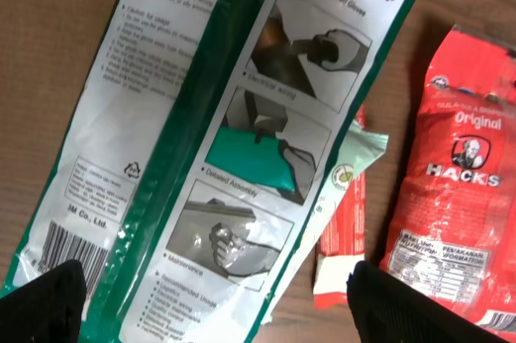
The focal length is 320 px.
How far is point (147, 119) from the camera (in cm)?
15.5
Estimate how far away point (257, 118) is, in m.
0.15
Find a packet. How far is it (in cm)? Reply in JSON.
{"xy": [179, 233], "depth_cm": 15.6}
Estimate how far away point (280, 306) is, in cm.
19.8
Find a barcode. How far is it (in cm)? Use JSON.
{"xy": [65, 248], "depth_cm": 16.6}
